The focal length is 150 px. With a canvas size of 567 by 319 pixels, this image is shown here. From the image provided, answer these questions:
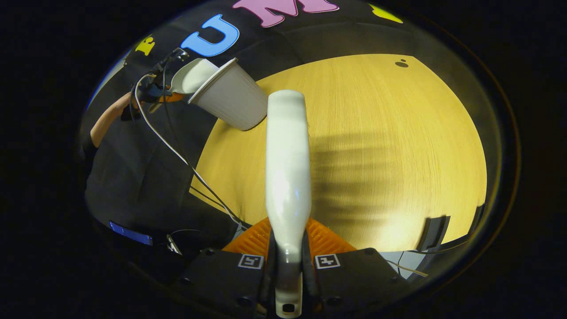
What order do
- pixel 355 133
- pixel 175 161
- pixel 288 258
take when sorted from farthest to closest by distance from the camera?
pixel 175 161 → pixel 355 133 → pixel 288 258

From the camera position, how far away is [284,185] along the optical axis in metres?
0.106

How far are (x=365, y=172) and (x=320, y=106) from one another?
0.239 metres

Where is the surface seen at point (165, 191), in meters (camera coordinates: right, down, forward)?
(-0.790, 0.216, 0.679)

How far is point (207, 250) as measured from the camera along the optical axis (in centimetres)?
6.6

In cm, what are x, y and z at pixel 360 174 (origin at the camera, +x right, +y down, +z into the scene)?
(14.6, 2.6, 24.2)

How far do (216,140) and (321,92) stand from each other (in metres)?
0.499

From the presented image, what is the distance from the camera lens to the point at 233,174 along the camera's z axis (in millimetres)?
436

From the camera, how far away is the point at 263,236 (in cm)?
10.2

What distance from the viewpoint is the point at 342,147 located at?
28.4 cm

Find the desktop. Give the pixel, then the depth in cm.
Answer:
(390, 146), 22.6 cm

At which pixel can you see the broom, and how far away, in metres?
[287, 168], 0.109 metres

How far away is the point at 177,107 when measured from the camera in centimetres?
68.0

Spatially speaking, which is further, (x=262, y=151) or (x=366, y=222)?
(x=262, y=151)

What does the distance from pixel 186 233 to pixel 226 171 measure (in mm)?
867

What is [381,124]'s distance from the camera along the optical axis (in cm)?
25.1

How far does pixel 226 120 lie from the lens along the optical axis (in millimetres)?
428

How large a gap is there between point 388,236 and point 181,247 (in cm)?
130.2

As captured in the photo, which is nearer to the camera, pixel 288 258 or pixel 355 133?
pixel 288 258
